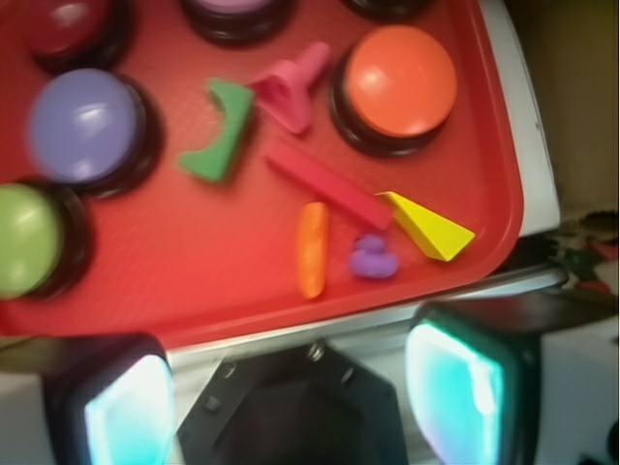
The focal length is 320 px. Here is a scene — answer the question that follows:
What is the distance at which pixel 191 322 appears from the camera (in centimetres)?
22.2

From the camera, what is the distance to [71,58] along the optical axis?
0.666ft

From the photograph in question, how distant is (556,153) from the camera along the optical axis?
235 mm

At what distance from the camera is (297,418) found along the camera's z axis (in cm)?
17.2

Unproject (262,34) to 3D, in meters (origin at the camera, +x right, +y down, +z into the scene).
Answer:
(-0.023, -0.146, 0.224)

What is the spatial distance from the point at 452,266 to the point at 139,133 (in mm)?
235

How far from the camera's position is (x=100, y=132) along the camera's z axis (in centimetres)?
19.0

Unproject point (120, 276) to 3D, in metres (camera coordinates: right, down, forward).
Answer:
(-0.124, 0.028, 0.223)

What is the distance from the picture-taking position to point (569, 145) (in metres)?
0.223

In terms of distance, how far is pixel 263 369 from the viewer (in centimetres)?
20.4

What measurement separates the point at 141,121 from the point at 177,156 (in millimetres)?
33

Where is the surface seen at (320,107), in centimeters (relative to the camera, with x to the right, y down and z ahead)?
(1.9, -9.5, 23.2)

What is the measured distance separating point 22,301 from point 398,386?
280 millimetres

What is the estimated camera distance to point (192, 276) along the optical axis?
226 mm

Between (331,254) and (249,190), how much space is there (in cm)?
7.5

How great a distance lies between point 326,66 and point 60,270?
233mm

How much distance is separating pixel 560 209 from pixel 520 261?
56 millimetres

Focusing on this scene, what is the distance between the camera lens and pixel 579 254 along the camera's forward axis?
21.4cm
